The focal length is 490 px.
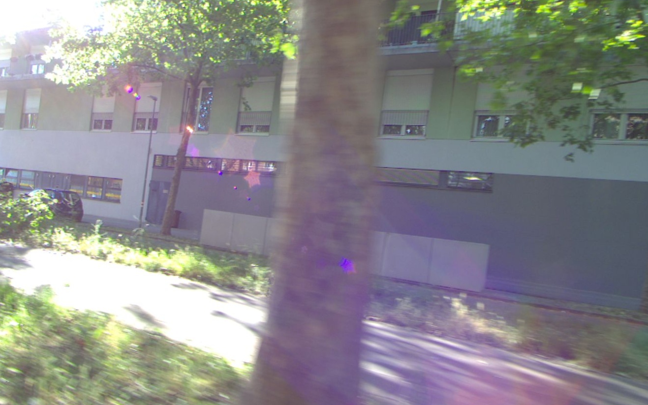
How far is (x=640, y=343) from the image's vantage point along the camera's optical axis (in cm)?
671

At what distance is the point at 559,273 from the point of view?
705 inches

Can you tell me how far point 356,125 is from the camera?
2.24 meters

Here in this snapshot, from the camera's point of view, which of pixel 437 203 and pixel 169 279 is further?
pixel 437 203

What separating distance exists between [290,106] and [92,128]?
3111 centimetres

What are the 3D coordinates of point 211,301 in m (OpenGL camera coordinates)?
(-1.55, -1.31, -6.52)

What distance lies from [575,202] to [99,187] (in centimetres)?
2484

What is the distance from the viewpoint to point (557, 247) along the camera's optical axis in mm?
18023

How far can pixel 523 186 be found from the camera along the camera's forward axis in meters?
18.7

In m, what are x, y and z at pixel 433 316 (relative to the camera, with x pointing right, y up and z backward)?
(1.54, -1.55, -6.99)

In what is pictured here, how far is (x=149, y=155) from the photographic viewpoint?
88.0 ft

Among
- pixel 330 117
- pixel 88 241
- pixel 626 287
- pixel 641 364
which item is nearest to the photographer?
pixel 330 117

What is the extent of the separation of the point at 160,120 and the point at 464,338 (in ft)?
79.5

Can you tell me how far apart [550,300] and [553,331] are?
315 inches

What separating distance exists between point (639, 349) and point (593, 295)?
11.1m

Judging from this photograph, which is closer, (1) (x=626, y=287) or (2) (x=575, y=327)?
(2) (x=575, y=327)

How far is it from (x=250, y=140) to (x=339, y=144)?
2239cm

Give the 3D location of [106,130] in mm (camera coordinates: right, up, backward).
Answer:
(-13444, 4288, -29059)

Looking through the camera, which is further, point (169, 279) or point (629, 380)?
point (169, 279)

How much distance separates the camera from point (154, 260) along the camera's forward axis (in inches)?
341

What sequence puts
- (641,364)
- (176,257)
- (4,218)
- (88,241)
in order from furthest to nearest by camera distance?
1. (4,218)
2. (88,241)
3. (176,257)
4. (641,364)

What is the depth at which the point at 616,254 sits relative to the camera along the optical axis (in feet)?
56.7

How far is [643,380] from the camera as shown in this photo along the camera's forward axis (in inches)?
211
